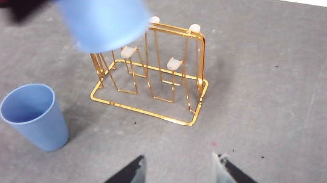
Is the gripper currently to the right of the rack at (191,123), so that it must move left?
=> no
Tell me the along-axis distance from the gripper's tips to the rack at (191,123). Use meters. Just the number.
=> 0.366
